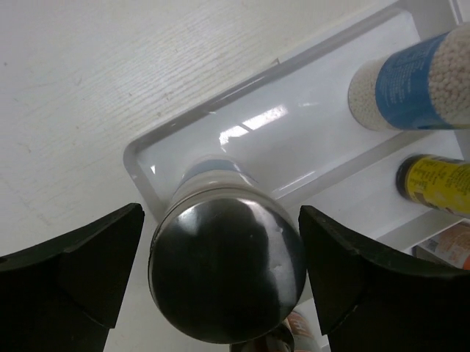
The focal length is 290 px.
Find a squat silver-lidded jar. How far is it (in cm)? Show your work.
Location: (228, 267)
Edges: (165, 315), (277, 203)
Span in the image = √((277 - 165)² + (315 - 203)²) = 158 px
Actual span ≈ 5.9 cm
Depth = focal length × actual span / span in the image = 290 × 5.9 / 158 = 10.8 cm
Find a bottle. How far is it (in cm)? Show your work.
Location: (433, 181)
Edges: (431, 207), (440, 157)
Span in the image = √((440 - 431)² + (207 - 157)²) = 51 px
Actual span ≈ 4.0 cm
Depth = focal length × actual span / span in the image = 290 × 4.0 / 51 = 22.7 cm
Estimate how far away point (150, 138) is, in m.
0.235
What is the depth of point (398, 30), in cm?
23.8
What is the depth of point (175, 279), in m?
0.104
